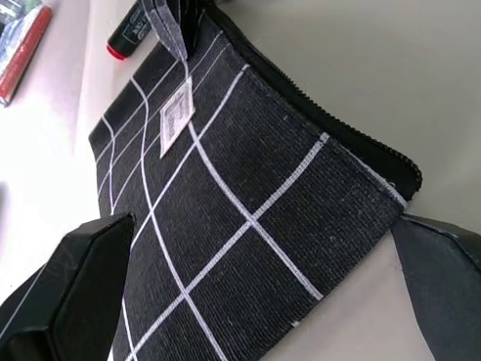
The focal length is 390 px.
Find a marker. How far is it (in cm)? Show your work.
Pixel: (125, 34)
Edges: (119, 25), (141, 41)
Apparent span = √((141 − 119)² + (41 − 25)²) = 27 px
Actual span ≈ 1.8 cm
Depth = focal length × actual span / apparent span = 390 × 1.8 / 27 = 26.0 cm
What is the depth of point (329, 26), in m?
0.15
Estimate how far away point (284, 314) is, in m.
0.11
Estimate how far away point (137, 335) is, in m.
0.15
